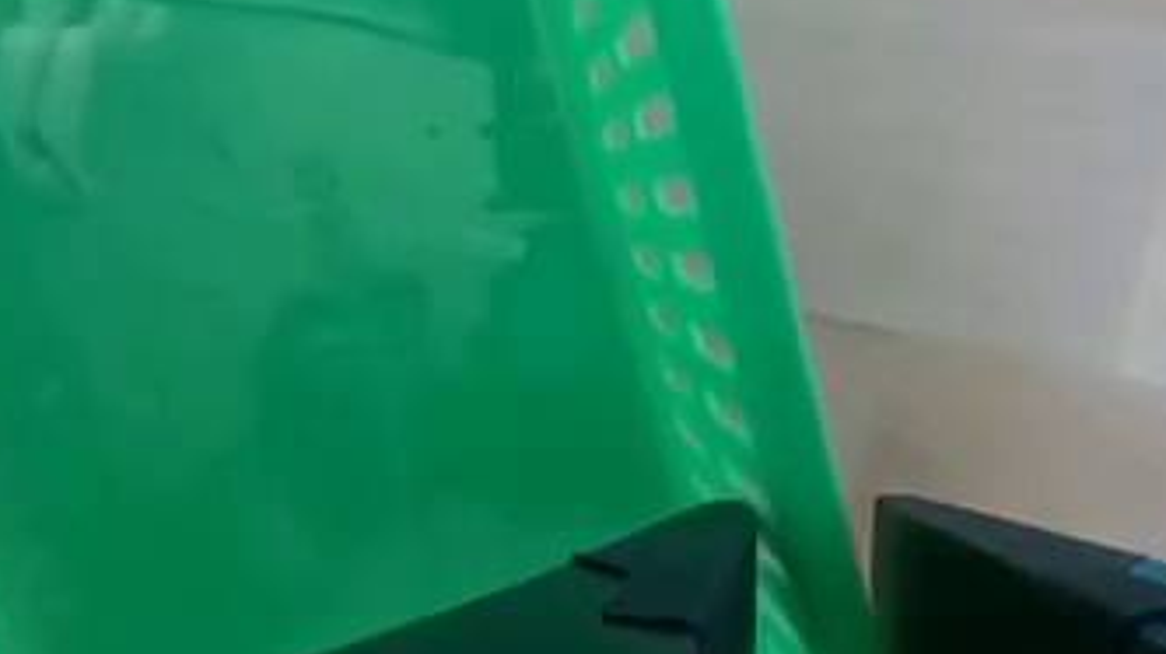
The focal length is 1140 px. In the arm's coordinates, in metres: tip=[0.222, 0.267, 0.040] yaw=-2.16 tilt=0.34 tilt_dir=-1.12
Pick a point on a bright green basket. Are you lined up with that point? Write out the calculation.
Bright green basket: at (176, 278)
Spot straight below the gripper: (799, 557)
Error right in the picture ≈ -0.067 m
Error up in the picture ≈ 0.028 m
Picture right, in the arm's axes = (cos(yaw), sin(yaw)) = (cos(-2.16), sin(-2.16)) = (-0.556, -0.831)
Picture up, in the arm's axes = (-sin(yaw), cos(yaw)) = (0.831, -0.556)
Move = error right · picture right + error up · picture up = -0.067 · (-0.556, -0.831) + 0.028 · (0.831, -0.556) = (0.061, 0.040) m
New position = tip + move = (0.222, 0.267) + (0.061, 0.040) = (0.283, 0.307) m
Distance to move = √(0.061² + 0.040²) = 0.073 m
Lined up (within 0.02 m)? 0.073 ≥ 0.02, so no
